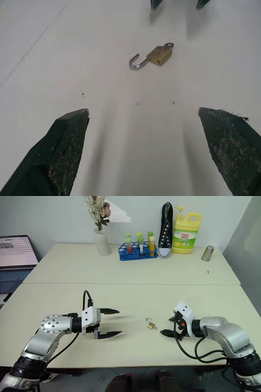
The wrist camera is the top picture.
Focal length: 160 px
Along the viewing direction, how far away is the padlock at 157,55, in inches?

7.6 inches

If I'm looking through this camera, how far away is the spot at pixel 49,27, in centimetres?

30.5 centimetres

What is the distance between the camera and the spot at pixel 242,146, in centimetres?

6.4 centimetres

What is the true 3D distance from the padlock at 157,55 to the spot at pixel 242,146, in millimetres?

147 millimetres

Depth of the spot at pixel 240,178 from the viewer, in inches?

2.6 inches

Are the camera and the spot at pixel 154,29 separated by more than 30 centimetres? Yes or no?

no

